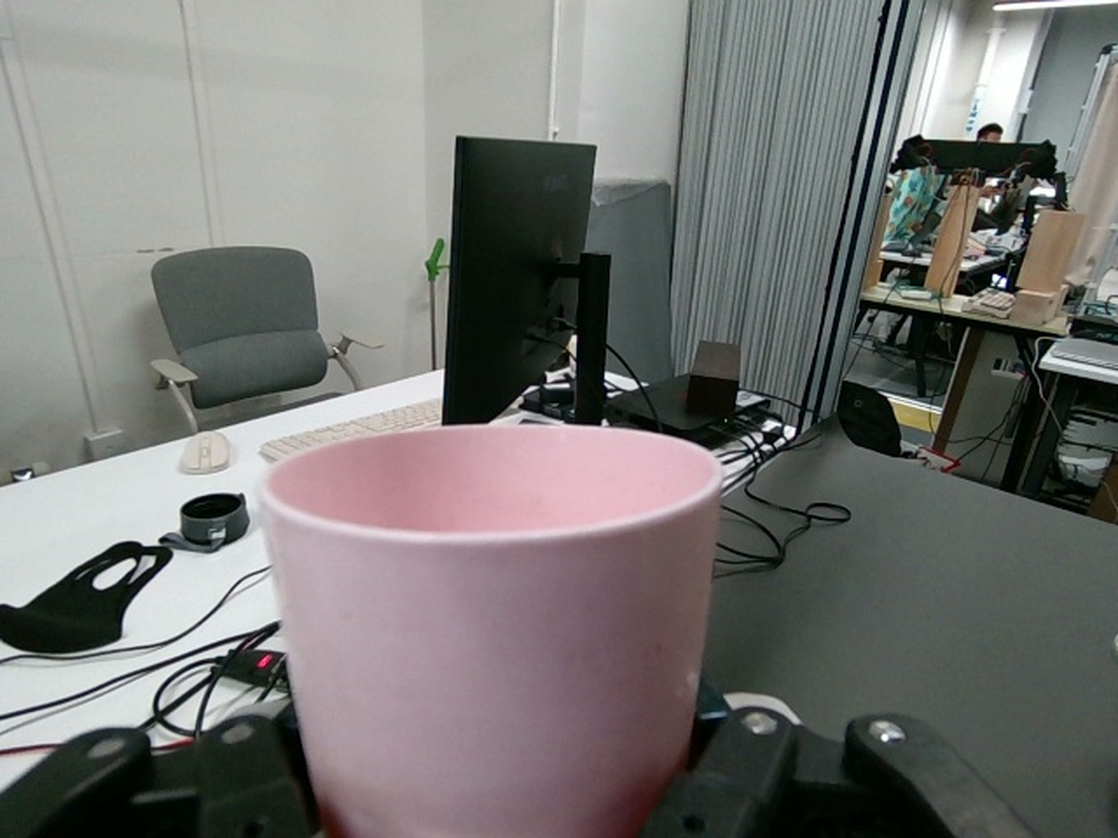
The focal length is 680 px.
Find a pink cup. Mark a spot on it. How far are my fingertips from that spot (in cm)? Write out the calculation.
Where the fingertips would meet: at (522, 682), depth ≈ 16.4 cm
Pink cup: at (500, 627), depth ≈ 7.5 cm
Forward = object depth − fingertip depth = 7.5 − 16.4 = -8.9 cm
Right of the fingertips ≈ 0.3 cm
Down from the fingertips ≈ -4.0 cm
Distance = √(forward² + right² + down²) = √((-8.9)² + 0.3² + (-4.0)²) = 9.8 cm
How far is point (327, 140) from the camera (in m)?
2.22
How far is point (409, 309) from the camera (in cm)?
265.3
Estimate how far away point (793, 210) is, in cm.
224.2
